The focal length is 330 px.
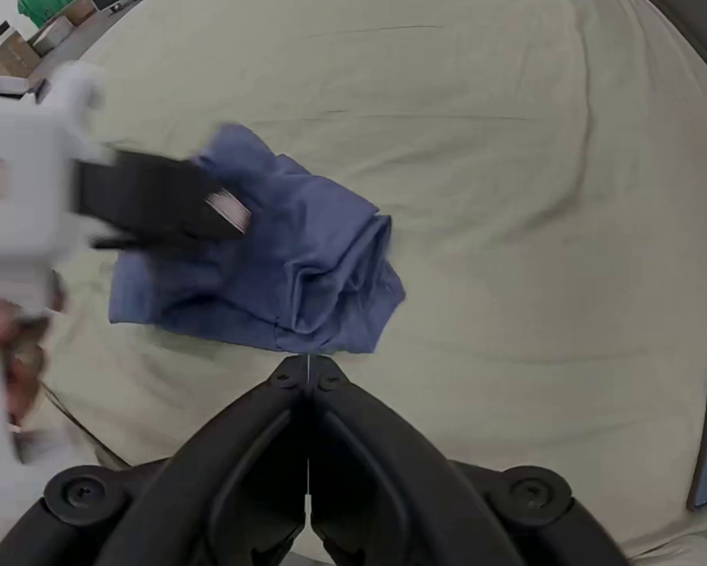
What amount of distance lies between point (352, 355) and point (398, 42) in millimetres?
435

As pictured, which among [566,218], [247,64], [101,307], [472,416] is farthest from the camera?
[247,64]

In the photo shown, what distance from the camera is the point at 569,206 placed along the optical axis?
26.9 centimetres

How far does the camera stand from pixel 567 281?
0.248m

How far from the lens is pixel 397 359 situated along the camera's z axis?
0.830 ft

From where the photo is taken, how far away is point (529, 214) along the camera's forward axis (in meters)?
0.273

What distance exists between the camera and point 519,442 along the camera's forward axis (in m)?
0.216

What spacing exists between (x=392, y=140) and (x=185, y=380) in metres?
0.321

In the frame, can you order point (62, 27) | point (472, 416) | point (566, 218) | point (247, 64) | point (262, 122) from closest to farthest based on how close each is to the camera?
point (472, 416), point (566, 218), point (262, 122), point (247, 64), point (62, 27)

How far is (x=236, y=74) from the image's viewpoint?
0.427m

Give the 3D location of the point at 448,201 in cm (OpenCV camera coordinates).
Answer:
(9.0, -7.3, 29.1)

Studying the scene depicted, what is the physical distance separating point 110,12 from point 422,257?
254.39 inches

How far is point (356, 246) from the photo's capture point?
25.6cm

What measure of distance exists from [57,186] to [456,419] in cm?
27.9

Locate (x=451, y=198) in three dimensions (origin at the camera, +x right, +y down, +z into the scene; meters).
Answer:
(0.094, -0.076, 0.292)

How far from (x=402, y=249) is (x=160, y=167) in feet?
0.671

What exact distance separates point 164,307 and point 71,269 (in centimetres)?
22.8

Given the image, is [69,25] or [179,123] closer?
[179,123]

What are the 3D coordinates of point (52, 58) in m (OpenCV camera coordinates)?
(-4.985, -3.556, 2.838)

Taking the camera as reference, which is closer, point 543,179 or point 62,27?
point 543,179

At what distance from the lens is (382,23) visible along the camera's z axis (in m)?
0.419

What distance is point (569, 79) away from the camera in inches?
12.60
